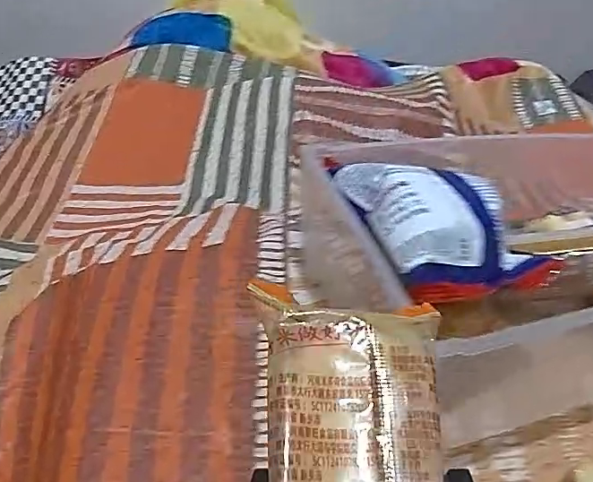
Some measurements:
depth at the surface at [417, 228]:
21.4 cm
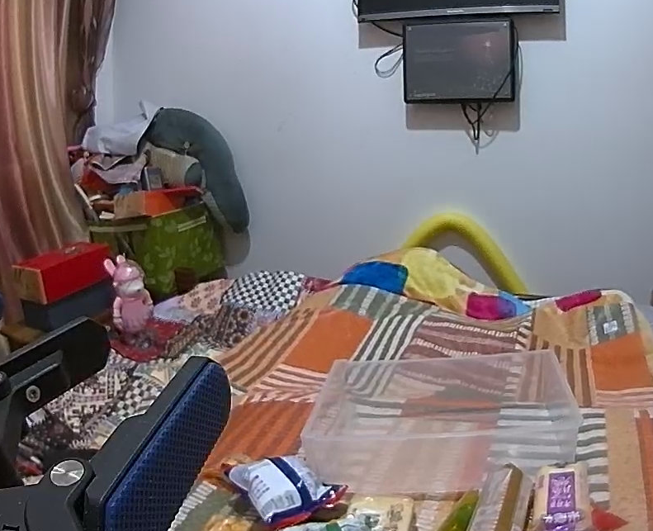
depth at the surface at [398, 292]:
109.6 cm
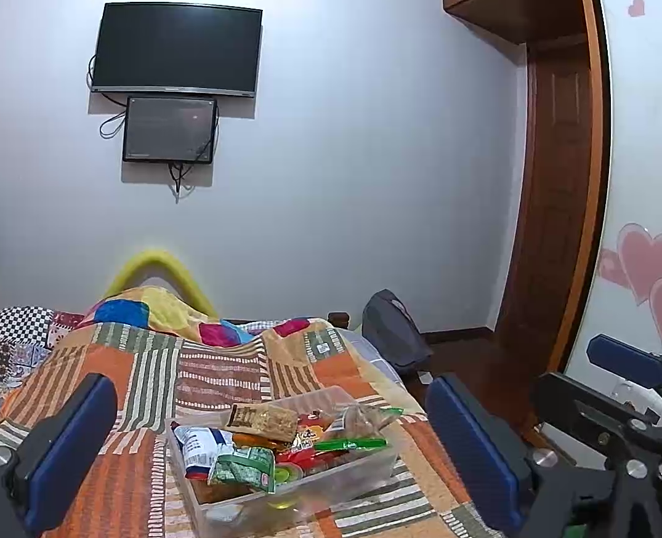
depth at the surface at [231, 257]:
173.8 cm
